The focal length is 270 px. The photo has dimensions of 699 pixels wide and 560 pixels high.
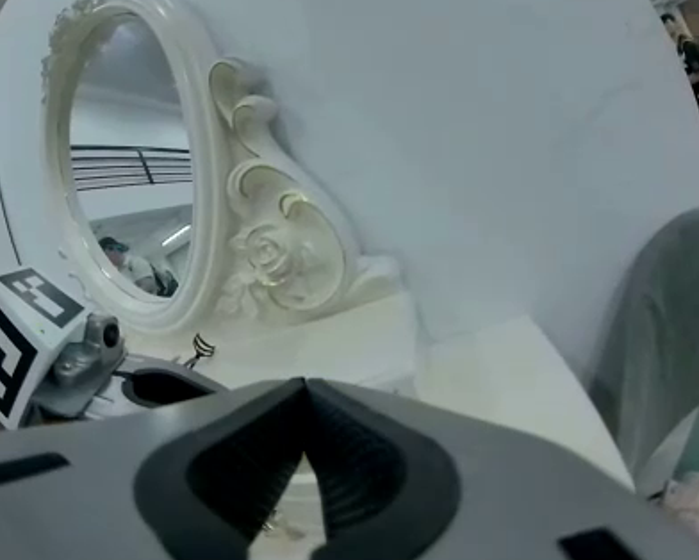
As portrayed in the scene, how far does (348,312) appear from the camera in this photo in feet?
0.988

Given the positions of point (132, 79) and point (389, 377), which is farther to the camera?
point (132, 79)

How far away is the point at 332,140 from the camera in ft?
0.907

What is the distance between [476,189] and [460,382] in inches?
7.75

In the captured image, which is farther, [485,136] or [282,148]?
[282,148]

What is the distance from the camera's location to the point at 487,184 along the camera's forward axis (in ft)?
0.860

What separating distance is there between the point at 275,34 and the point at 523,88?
0.291 meters

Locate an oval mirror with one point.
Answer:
[138,189]

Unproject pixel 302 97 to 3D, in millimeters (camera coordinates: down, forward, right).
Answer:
(-211, 263, -50)

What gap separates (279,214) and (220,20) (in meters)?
0.291

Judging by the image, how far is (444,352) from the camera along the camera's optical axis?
1.035 feet

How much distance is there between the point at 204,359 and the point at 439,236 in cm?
34.2

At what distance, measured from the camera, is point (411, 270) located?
1.018 feet

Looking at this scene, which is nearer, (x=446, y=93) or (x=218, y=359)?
(x=446, y=93)

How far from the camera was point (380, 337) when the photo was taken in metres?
0.228

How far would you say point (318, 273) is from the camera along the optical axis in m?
0.298

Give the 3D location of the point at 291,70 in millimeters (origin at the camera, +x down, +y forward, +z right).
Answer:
(-245, 253, -62)

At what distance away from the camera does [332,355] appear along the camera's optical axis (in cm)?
23.3
